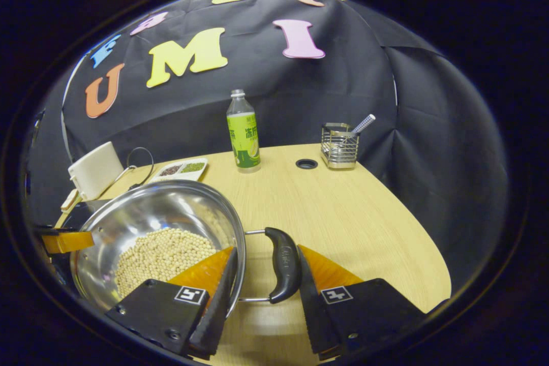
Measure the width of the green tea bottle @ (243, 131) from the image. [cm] 6.2 cm
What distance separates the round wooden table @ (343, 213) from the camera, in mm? 240 mm
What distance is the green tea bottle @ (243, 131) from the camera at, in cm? 32.6 cm
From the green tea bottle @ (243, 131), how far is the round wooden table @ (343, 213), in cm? 26.3 cm
